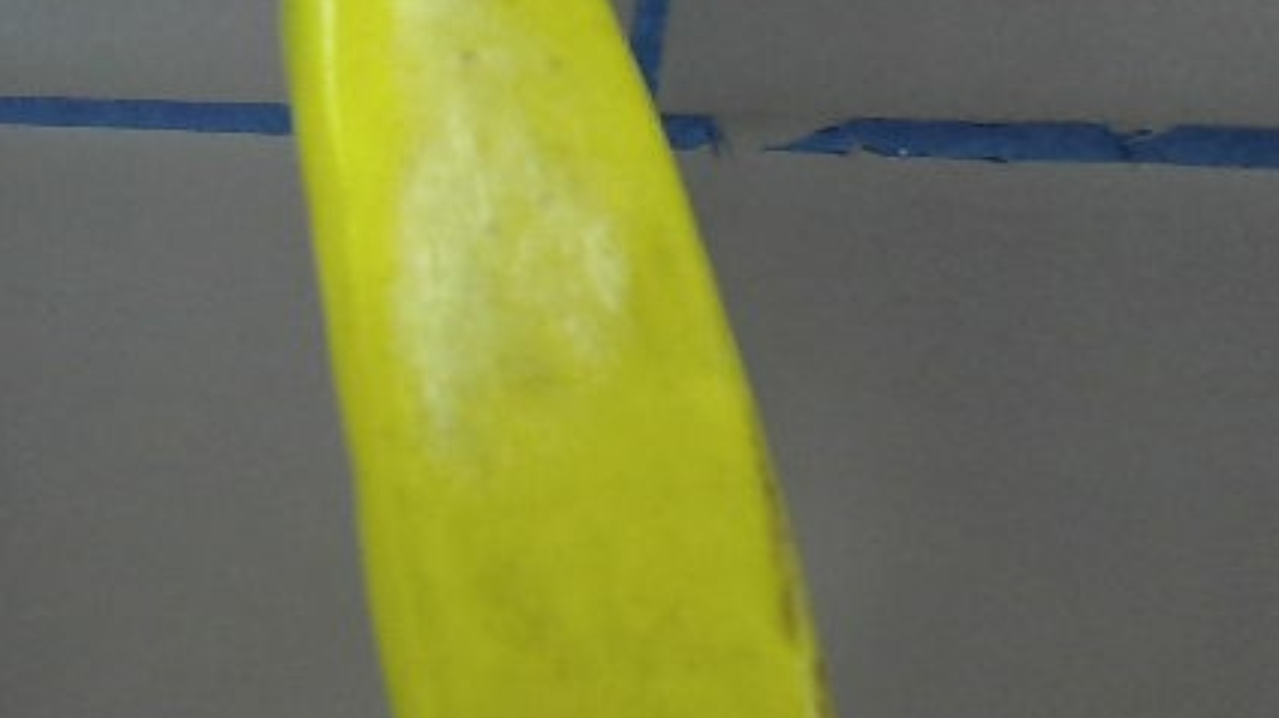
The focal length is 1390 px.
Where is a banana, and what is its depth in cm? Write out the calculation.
Location: (589, 598)
Opposite edges: (362, 547), (771, 468)
Span in the image = sqrt((771 - 362)^2 + (547 - 468)^2) = 417 px
True span: about 3.9 cm
Depth = focal length * true span / span in the image = 1390 * 3.9 / 417 = 13.0 cm
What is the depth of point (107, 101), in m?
0.472
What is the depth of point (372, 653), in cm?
41.4
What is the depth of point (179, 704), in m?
0.439
